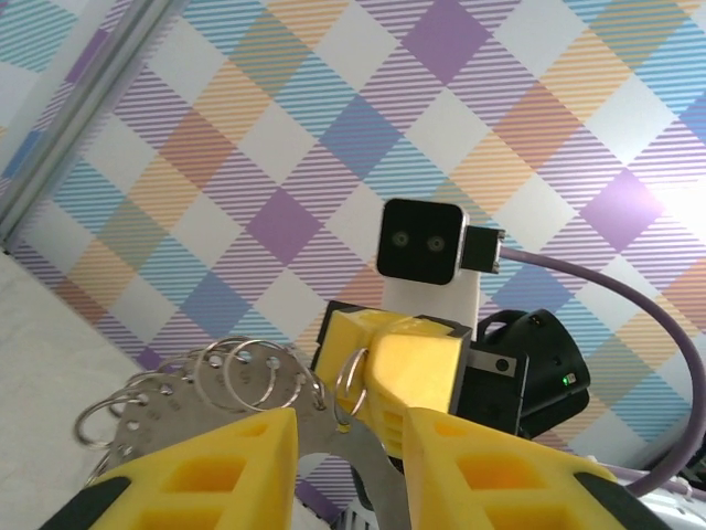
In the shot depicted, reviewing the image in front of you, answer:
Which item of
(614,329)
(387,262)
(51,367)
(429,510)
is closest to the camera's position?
(429,510)

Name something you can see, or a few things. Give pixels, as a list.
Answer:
- flat silver hoop [200,389]

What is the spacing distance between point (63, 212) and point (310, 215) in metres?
0.403

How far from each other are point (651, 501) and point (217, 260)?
1.956 ft

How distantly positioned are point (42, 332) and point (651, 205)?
86.2cm

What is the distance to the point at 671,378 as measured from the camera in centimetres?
66.5

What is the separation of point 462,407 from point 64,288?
0.740 meters

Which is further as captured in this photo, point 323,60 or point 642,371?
point 642,371

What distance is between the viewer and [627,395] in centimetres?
67.6

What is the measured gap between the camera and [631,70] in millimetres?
582

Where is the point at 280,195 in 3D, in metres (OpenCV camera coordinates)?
(-0.100, -0.107, 0.658)

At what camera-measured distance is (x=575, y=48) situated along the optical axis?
0.582 meters

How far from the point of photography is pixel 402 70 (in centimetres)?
60.7

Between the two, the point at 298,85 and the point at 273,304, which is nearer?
the point at 298,85

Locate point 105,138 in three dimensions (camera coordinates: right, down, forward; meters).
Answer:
(-0.372, -0.197, 0.662)

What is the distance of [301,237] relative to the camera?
26.31 inches

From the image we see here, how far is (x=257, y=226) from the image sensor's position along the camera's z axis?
0.670 m

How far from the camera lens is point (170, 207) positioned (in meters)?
0.676
